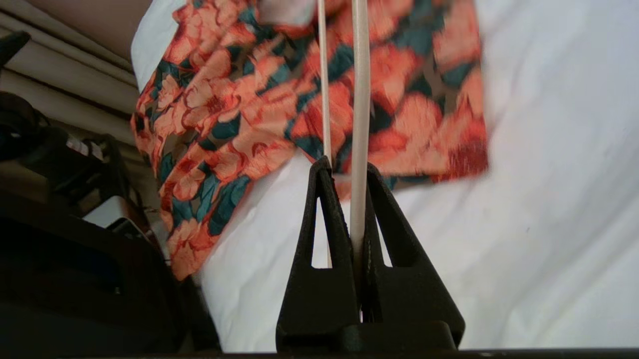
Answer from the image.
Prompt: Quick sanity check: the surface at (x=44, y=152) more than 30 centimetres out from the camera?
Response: Yep

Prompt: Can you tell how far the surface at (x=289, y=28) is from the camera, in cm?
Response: 40.0

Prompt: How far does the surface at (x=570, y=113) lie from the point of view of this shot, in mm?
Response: 211

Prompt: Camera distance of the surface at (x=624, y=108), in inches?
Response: 7.6

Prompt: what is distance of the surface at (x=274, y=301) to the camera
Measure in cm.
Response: 32.3

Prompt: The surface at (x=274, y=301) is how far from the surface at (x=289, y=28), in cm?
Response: 32.1

